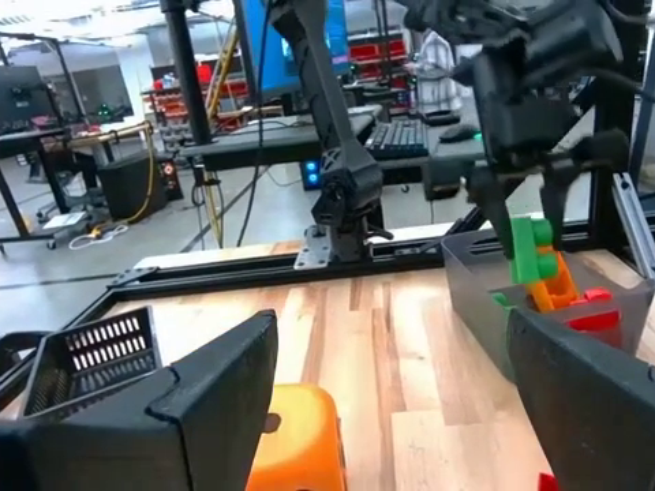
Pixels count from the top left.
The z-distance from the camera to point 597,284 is 420 mm.
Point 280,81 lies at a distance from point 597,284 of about 806 mm.
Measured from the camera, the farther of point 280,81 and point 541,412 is point 280,81.
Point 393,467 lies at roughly 326 mm from the camera.
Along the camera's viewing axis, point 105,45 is 5107 mm out.
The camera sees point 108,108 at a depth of 5153 mm.
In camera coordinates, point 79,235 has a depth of 4280 mm.
